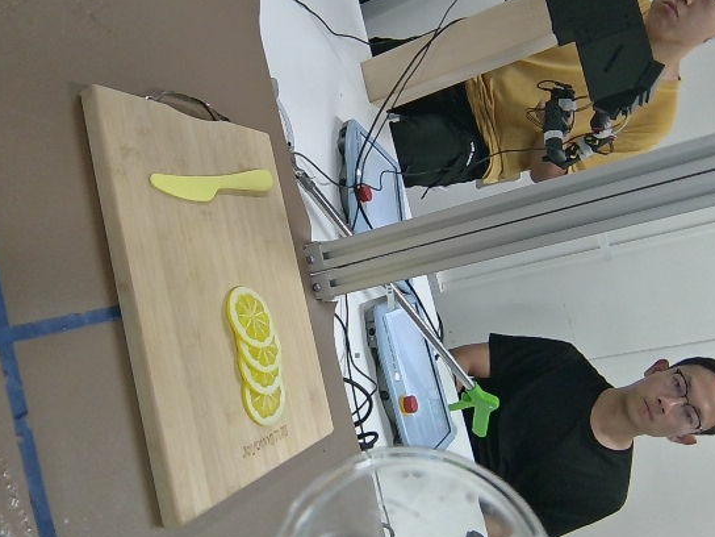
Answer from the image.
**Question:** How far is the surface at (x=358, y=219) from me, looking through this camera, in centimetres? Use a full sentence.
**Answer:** The surface at (x=358, y=219) is at a depth of 104.1 centimetres.

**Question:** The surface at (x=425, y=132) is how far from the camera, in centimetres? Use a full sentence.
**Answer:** In camera coordinates, the surface at (x=425, y=132) has a depth of 152.6 centimetres.

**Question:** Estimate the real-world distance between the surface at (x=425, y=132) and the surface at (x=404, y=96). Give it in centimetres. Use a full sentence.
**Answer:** In the real scene, the surface at (x=425, y=132) and the surface at (x=404, y=96) are separated by 21.2 centimetres, point to point.

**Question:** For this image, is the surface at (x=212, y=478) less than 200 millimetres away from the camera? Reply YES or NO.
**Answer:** NO.

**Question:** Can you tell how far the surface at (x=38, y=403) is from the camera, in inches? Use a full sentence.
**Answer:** The distance between the lens and the surface at (x=38, y=403) is 14.6 inches.

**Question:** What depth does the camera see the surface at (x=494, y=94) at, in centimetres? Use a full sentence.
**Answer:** The surface at (x=494, y=94) is at a depth of 157.8 centimetres.

